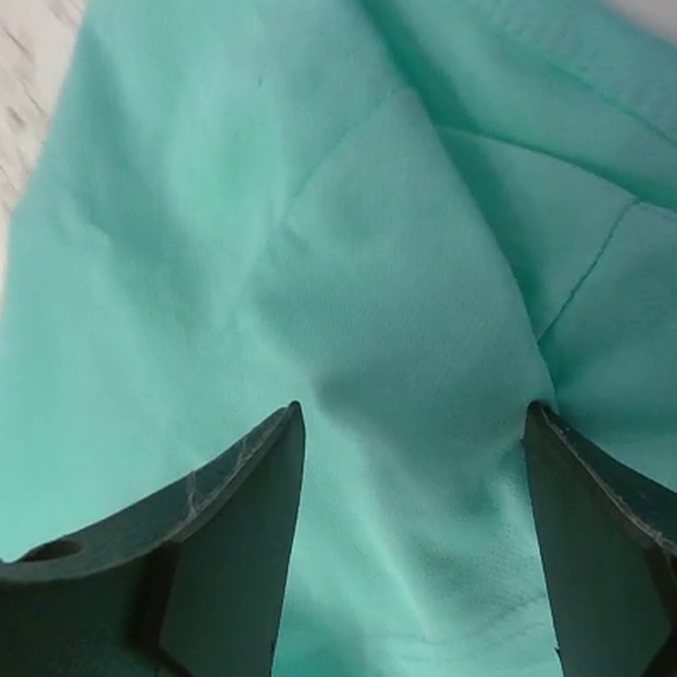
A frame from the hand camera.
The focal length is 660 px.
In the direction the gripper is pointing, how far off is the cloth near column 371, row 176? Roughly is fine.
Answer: 4 centimeters
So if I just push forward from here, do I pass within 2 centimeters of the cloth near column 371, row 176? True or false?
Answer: False
